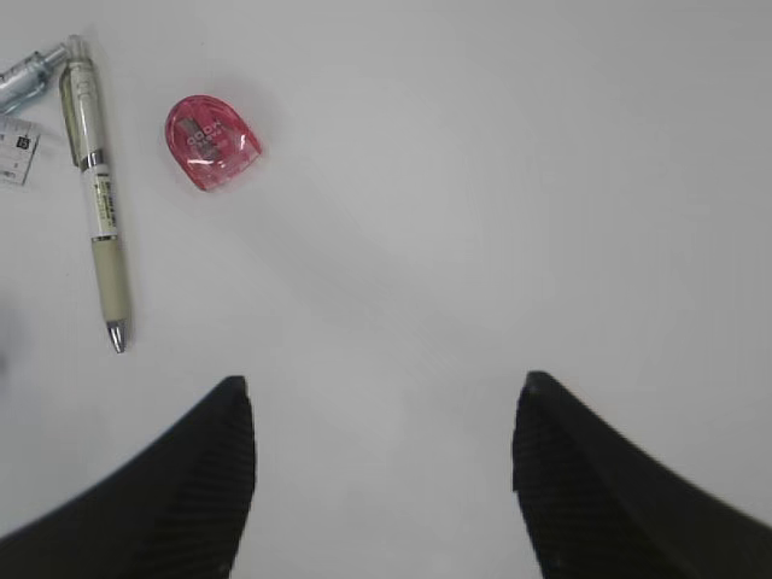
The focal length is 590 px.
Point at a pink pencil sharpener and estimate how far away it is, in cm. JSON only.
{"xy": [214, 144], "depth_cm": 28.3}
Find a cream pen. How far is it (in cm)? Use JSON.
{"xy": [98, 205], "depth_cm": 27.7}
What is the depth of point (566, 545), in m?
0.095
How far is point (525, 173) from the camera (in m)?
0.326
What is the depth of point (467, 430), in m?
0.322
